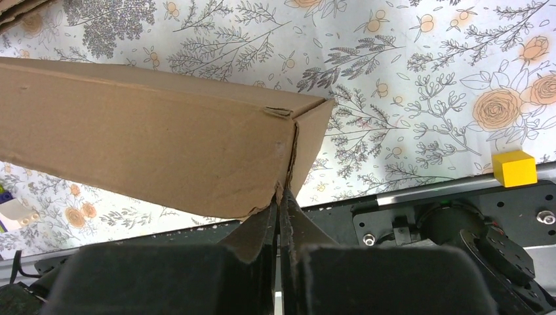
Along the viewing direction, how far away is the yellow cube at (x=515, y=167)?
roughly 25.9cm

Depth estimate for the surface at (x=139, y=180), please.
roughly 15.4cm

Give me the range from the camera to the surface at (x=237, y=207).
roughly 13.9cm

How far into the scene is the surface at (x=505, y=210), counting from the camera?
roughly 28.8cm

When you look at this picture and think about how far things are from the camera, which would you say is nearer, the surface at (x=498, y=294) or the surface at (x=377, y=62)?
the surface at (x=498, y=294)

